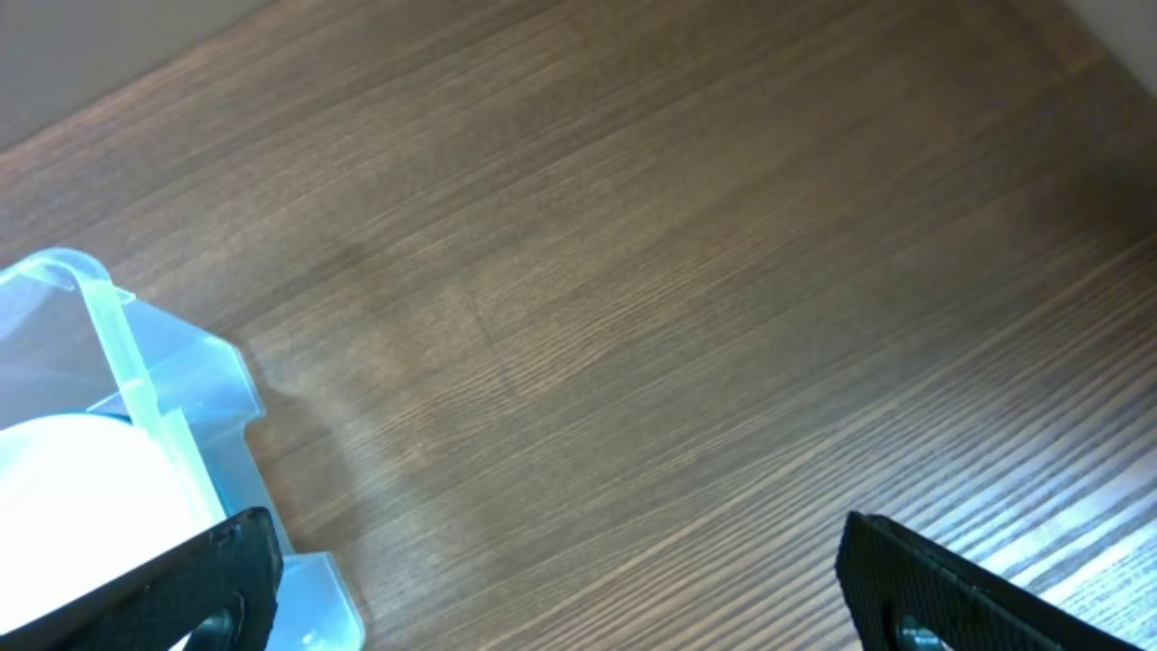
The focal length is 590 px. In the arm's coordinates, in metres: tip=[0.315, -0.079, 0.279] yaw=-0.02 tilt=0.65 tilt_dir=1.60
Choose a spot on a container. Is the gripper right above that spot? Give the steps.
Container: pixel (118, 373)
Spot straight below the gripper: (591, 476)
Error right in the picture ≈ -0.222 m
Error up in the picture ≈ 0.049 m
Picture right, in the arm's axes = (cos(yaw), sin(yaw)) = (cos(-0.02), sin(-0.02)) = (1.000, -0.020)
Picture up, in the arm's axes = (-sin(yaw), cos(yaw)) = (0.020, 1.000)
Move = error right · picture right + error up · picture up = -0.222 · (1.000, -0.020) + 0.049 · (0.020, 1.000) = (-0.221, 0.053) m
New position = tip + move = (0.315, -0.079) + (-0.221, 0.053) = (0.094, -0.026) m
Length of the move = √((-0.221)² + 0.053²) = 0.227 m
Lined up (within 0.02 m)? 0.227 ≥ 0.02, so no
